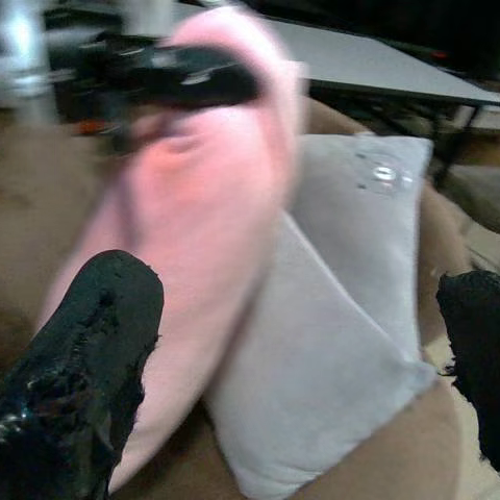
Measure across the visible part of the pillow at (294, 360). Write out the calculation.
Actual size ≈ 22.2 cm
Edges: (216, 434), (356, 303)
Apparent size = √((356 - 216)² + (434 - 303)²) = 192 px
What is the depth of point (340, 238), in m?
0.62
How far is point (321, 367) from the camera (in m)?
0.44
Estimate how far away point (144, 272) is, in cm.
9.6
